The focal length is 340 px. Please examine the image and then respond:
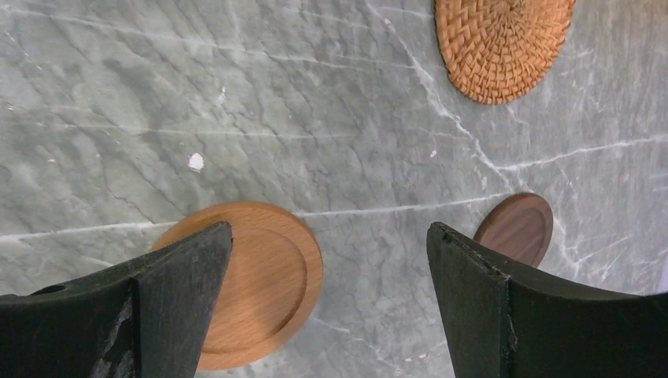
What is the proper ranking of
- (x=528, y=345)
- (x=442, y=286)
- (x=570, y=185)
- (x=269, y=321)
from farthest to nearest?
1. (x=570, y=185)
2. (x=269, y=321)
3. (x=442, y=286)
4. (x=528, y=345)

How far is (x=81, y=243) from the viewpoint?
135 millimetres

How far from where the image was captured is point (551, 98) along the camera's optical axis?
0.776 feet

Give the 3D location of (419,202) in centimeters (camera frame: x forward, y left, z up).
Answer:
(21.1, -4.9, -0.9)

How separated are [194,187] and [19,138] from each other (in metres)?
0.059

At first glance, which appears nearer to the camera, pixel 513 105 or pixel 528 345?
pixel 528 345

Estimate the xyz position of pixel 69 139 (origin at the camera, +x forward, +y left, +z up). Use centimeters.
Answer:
(12.2, 9.8, 1.7)

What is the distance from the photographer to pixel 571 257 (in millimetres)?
326

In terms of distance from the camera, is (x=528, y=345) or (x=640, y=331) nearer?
(x=640, y=331)

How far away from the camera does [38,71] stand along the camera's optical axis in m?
0.113

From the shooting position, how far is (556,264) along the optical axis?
31.6 cm

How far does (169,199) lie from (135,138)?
0.028 metres

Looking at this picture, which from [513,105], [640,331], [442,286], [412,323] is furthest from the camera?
[412,323]

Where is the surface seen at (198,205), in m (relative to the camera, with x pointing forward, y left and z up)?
(0.151, 0.063, -0.008)

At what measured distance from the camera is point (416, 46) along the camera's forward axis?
17.5cm

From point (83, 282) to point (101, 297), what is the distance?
0.016 meters

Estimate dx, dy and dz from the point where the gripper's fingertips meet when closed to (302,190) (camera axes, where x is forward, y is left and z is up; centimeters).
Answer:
(2.2, 1.3, 1.7)

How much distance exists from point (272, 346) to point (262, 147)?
105mm

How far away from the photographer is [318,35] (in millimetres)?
151

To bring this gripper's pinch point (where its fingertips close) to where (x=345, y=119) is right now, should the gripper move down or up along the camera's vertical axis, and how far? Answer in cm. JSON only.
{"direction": "up", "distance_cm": 5.2}

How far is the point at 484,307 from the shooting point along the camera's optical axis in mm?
90

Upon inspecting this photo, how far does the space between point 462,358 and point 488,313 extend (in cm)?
3.0

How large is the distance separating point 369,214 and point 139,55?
133 mm

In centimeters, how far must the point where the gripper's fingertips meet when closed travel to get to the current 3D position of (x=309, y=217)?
3.1

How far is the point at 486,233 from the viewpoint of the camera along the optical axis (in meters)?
0.242

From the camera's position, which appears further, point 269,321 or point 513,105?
point 513,105

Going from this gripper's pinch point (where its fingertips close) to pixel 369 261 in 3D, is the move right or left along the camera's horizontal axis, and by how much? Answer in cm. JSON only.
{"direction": "right", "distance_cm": 2.4}
